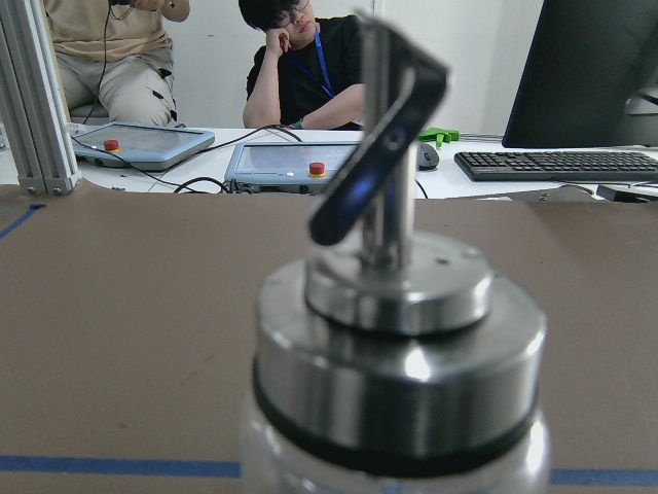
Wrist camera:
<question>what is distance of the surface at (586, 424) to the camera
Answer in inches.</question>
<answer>12.1 inches.</answer>
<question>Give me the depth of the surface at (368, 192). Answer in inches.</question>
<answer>5.7 inches.</answer>
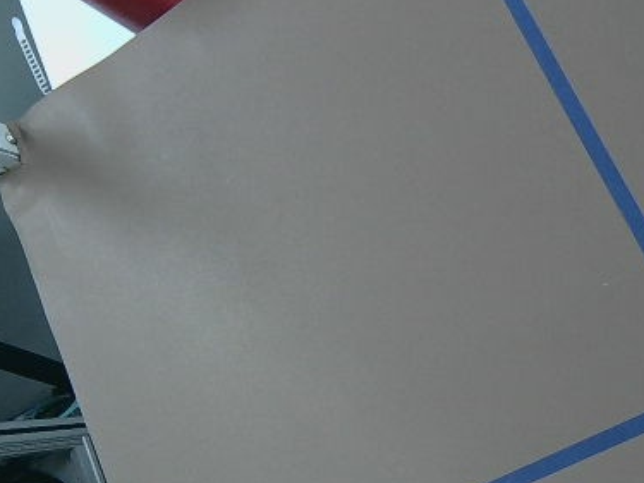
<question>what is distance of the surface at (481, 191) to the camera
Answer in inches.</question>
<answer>18.9 inches.</answer>
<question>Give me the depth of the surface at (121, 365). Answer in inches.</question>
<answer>22.2 inches.</answer>
